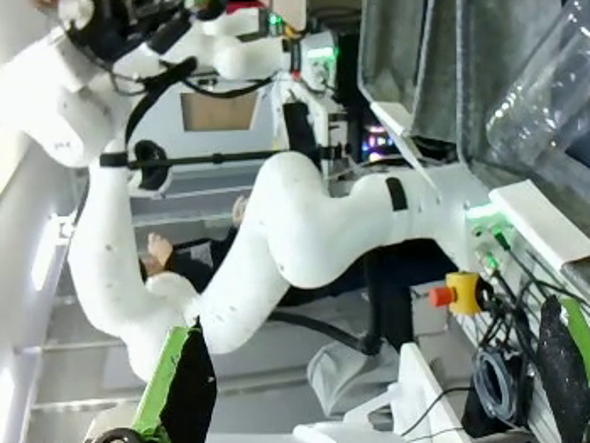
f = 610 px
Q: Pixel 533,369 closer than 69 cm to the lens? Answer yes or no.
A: No.
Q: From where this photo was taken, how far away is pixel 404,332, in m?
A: 2.577 m.
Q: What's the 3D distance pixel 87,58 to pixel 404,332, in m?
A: 2.091 m.
